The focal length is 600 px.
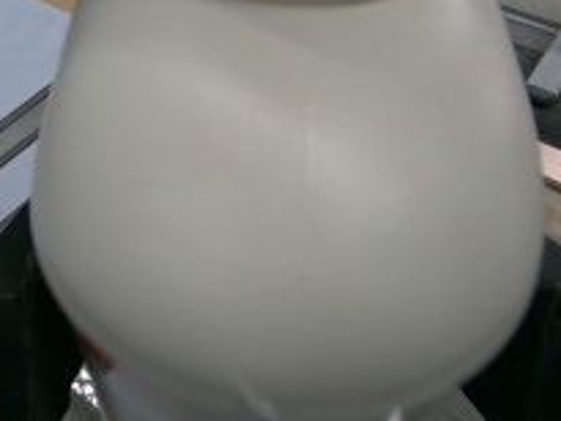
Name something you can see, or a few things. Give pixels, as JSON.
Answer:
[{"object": "white pump bottle", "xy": [288, 206]}]

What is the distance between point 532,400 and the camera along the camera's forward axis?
7.9cm

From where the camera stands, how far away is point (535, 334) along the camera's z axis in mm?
79

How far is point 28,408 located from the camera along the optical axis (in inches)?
2.67

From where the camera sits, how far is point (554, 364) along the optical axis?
77 millimetres

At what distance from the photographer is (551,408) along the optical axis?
7.9cm

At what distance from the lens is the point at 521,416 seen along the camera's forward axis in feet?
0.264
